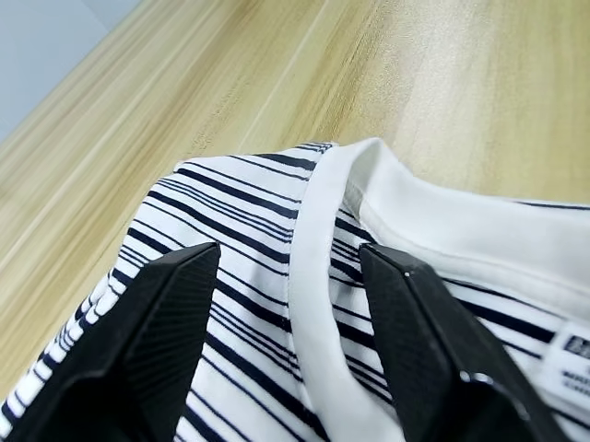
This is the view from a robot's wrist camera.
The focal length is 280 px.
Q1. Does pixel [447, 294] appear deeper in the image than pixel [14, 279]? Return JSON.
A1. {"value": false}

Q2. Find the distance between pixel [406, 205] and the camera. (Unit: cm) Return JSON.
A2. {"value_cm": 11.6}

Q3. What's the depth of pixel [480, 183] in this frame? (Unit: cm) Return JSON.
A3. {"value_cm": 11.7}

